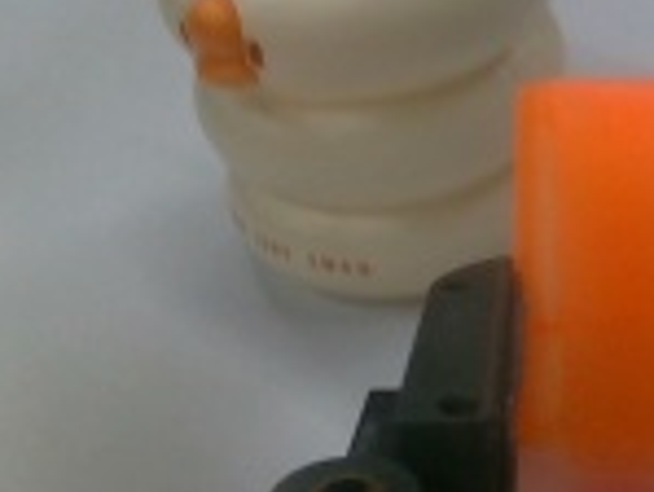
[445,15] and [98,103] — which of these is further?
[98,103]

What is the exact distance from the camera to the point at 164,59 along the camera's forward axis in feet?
1.367

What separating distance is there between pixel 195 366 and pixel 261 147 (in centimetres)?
6.5

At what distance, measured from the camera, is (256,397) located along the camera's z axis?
0.840 ft

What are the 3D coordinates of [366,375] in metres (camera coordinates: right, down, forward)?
(0.011, 0.034, 0.253)

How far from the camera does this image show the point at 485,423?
0.222 ft

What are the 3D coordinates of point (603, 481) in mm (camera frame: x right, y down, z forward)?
(24, 21, 80)

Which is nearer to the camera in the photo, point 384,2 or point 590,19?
point 384,2

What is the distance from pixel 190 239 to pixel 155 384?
0.203 ft

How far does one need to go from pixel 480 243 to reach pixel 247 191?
6.5 cm

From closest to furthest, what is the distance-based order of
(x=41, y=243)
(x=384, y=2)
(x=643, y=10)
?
(x=384, y=2) < (x=41, y=243) < (x=643, y=10)

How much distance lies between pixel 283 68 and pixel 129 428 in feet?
0.334

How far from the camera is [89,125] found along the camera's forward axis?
0.385 metres

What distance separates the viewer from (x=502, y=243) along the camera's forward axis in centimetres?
25.6

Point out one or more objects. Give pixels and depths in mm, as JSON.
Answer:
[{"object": "highlighter", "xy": [621, 415], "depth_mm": 81}, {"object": "holder", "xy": [357, 63], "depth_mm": 219}]

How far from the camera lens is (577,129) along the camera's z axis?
0.280 ft

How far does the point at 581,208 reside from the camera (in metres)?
0.084

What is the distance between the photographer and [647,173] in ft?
0.273
